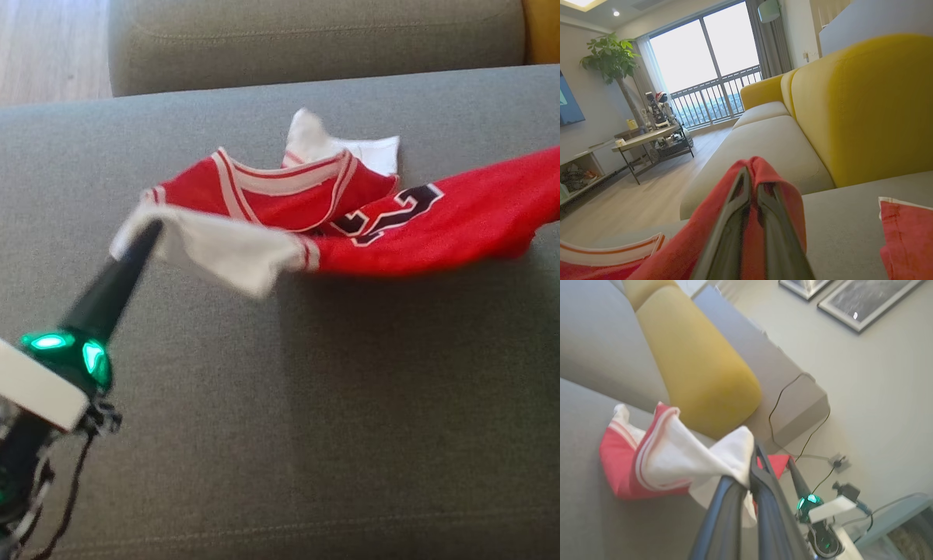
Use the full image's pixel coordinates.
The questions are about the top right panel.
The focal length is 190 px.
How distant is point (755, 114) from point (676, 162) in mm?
1296

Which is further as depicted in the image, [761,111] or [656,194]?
[761,111]

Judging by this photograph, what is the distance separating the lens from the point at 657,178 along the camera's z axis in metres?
2.149

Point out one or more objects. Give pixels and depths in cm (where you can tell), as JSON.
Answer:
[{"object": "tall plant", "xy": [609, 55], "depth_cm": 300.3}, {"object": "big window", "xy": [708, 66]}, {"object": "low table", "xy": [650, 136], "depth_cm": 208.0}]

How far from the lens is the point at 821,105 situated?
0.602 m

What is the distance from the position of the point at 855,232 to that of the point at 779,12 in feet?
10.734

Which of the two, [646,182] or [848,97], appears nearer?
[848,97]

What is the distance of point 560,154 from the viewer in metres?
2.249

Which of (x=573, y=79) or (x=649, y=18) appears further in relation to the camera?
(x=649, y=18)

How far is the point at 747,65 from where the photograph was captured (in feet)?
12.493

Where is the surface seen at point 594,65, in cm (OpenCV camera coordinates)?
(-230.7, -112.9, 298.7)

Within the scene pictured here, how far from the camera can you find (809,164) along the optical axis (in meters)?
0.669

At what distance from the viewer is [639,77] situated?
3.934m

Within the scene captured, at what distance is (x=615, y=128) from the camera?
3.085 metres

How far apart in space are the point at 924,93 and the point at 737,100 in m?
3.676

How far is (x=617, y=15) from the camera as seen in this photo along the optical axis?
329.8 cm

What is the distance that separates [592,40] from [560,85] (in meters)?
0.983

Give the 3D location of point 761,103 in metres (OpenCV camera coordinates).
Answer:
(0.220, -0.533, 2.856)
